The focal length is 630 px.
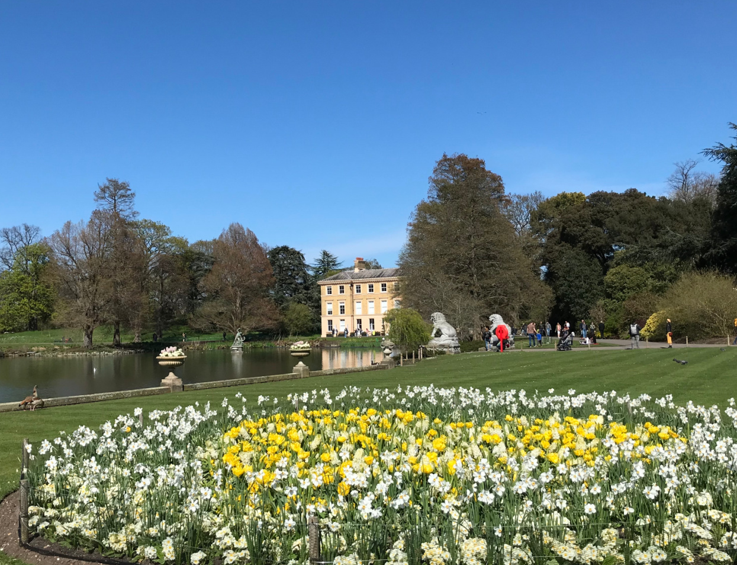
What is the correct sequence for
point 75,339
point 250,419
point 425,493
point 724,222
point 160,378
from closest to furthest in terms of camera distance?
point 425,493, point 250,419, point 160,378, point 724,222, point 75,339

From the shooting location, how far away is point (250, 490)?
5.22 meters

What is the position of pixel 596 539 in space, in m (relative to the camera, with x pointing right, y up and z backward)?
(1.60, -1.81, -4.39)

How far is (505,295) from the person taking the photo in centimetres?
4563

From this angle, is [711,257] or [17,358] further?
[17,358]

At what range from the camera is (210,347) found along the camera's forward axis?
60215 millimetres

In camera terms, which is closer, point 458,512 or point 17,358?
point 458,512

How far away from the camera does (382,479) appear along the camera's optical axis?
5.07 meters

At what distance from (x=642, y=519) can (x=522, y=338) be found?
47.4 metres

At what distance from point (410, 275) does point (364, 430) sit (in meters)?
40.3

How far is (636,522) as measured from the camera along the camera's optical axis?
4.61m

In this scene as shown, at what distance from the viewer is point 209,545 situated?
15.8 feet

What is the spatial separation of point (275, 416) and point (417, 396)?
3.17 meters

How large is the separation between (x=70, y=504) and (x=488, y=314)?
41.1 m

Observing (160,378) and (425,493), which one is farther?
(160,378)

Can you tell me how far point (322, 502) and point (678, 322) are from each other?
1320 inches

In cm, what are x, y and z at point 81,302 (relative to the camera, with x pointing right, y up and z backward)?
(-2293, -163, -5040)

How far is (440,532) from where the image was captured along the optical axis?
14.7ft

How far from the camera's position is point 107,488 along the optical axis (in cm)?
564

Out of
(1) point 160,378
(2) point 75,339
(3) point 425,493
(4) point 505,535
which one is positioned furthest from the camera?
(2) point 75,339

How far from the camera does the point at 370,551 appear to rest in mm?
4357

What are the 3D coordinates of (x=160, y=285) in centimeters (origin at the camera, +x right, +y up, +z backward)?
(-2188, -34, -6663)

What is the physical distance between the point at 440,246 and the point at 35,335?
1636 inches
